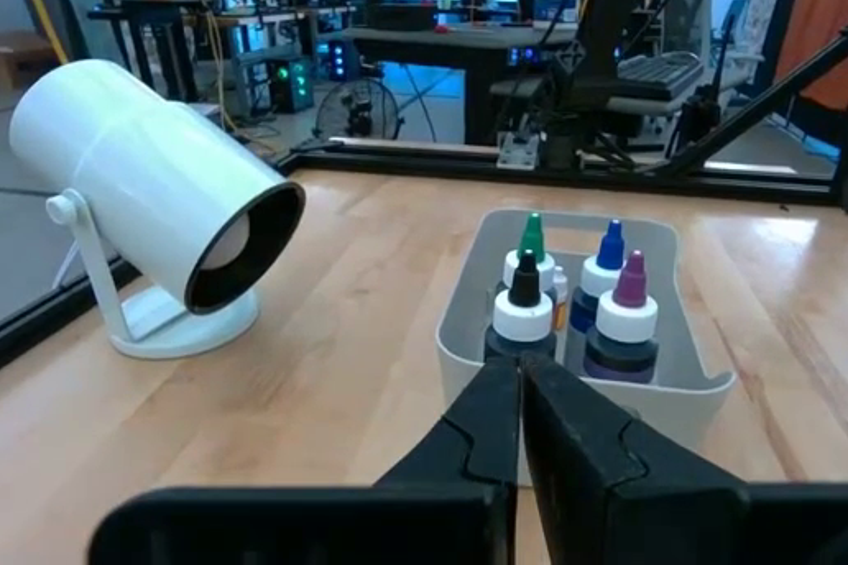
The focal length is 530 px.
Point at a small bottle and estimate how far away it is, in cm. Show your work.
Pixel: (622, 345)
Edge pixels: (598, 312), (656, 319)
Size in pixels = sqrt((656 - 598)^2 + (319 - 312)^2) = 58 px
Physical size ≈ 2.7 cm
Depth = focal length * physical size / size in pixels = 530 * 2.7 / 58 = 24.7 cm
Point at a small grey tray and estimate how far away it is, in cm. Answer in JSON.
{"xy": [677, 401], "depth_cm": 23.4}
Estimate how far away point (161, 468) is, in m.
0.286
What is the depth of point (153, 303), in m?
0.402
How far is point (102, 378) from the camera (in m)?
0.351
